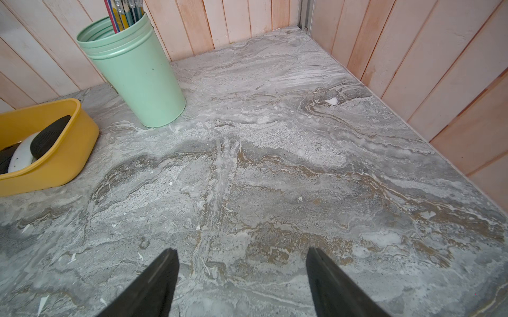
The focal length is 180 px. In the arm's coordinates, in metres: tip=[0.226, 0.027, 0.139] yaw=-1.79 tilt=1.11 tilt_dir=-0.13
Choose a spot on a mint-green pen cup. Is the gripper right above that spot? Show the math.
Mint-green pen cup: pixel (127, 55)
Spot straight below the gripper: (266, 277)
Gap right in the picture ≈ -0.179 m
Gap up in the picture ≈ 0.257 m
Picture right, in the arm's axes = (cos(yaw), sin(yaw)) = (cos(-1.79), sin(-1.79)) = (-0.217, -0.976)
Picture up, in the arm's axes = (-sin(yaw), cos(yaw)) = (0.976, -0.217)
Move = gap right × picture right + gap up × picture up = -0.179 × (-0.217, -0.976) + 0.257 × (0.976, -0.217) = (0.290, 0.119) m
New position = tip + move = (0.226, 0.027) + (0.290, 0.119) = (0.516, 0.146) m
Distance to move = √(0.290² + 0.119²) = 0.313 m
Lined up (within 0.02 m)? 0.313 ≥ 0.02, so no
